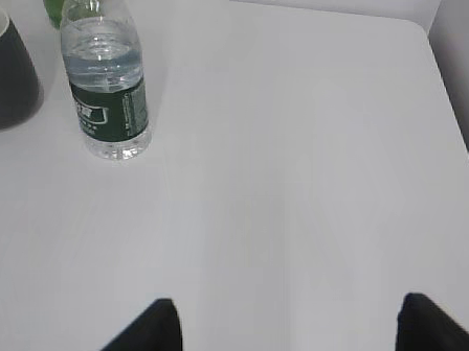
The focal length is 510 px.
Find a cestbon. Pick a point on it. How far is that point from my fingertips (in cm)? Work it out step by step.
Where the fingertips would meet: at (293, 339), depth ≈ 12.1 cm
Cestbon: at (106, 78), depth ≈ 37.3 cm
Ahead = object depth − fingertip depth = 37.3 − 12.1 = 25.2 cm
Right of the fingertips ≈ -13.8 cm
Down from the fingertips ≈ -13.6 cm
Distance = √(ahead² + right² + down²) = √(25.2² + (-13.8)² + (-13.6)²) = 31.8 cm
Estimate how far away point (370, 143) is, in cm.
50.7
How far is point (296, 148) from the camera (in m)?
0.488
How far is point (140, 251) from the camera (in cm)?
39.8
